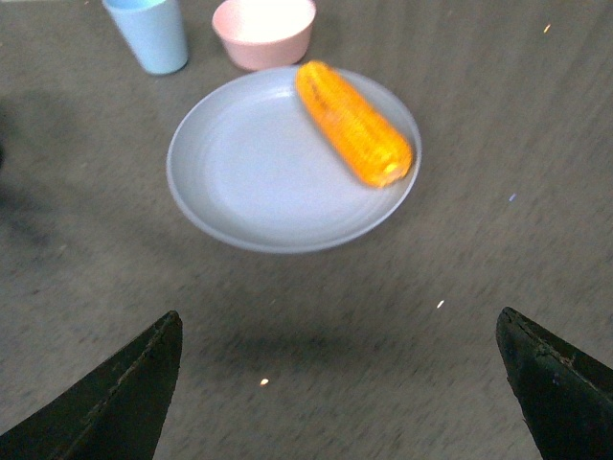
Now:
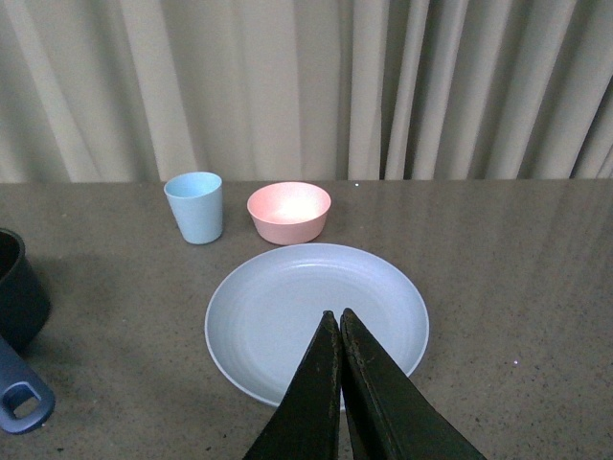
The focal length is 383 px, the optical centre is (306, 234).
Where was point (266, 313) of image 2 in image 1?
[240, 151]
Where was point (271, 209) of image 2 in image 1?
[242, 26]
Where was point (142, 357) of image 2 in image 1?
[107, 202]
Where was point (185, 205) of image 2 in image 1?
[132, 22]
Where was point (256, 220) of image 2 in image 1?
[225, 42]
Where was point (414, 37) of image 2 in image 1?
out of view
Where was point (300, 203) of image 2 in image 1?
[276, 18]
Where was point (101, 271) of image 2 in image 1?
[53, 110]
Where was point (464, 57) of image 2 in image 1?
out of view
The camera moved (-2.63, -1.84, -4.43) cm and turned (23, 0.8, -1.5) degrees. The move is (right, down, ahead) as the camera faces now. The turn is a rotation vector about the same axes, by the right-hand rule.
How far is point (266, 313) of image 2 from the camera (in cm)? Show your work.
Same point in image 1: (240, 151)
Lens distortion: small
With the camera's turn undone = (240, 151) rotated by (-23, -0.8, 1.5) degrees = (235, 305)
Parallax in x = 235 - 266 = -31 px
Pixels from centre = 235 - 306 = -71 px
Depth = (focal length * move right - pixels from centre * move ahead) / parallax = (383 * (-2.63) - (-71) * (-4.43)) / (-31) = (-1007.29 - 314.53) / (-31) = -1321.82 / (-31) = 42.6 cm
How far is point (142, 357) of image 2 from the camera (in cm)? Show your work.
Same point in image 1: (107, 202)
Lens distortion: small
With the camera's turn undone = (107, 202) rotated by (-23, -0.8, 1.5) degrees = (90, 355)
Parallax in x = 90 - 142 = -52 px
Pixels from centre = 90 - 306 = -216 px
Depth = (focal length * move right - pixels from centre * move ahead) / parallax = (383 * (-2.63) - (-216) * (-4.43)) / (-52) = (-1007.29 - 956.88) / (-52) = -1964.17 / (-52) = 37.8 cm
